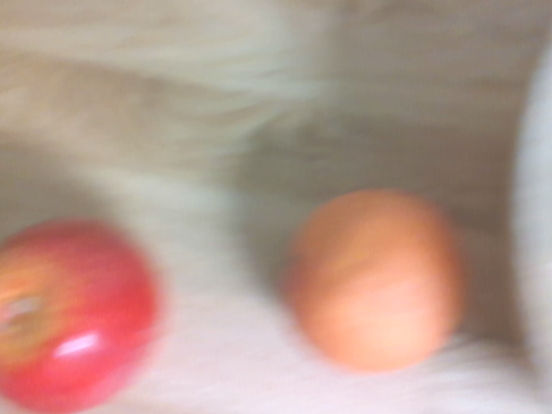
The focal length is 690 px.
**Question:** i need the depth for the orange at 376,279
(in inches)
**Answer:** around 10.6 inches

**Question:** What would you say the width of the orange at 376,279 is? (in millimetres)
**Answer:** around 73 millimetres

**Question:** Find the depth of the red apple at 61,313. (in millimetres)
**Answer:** around 261 millimetres

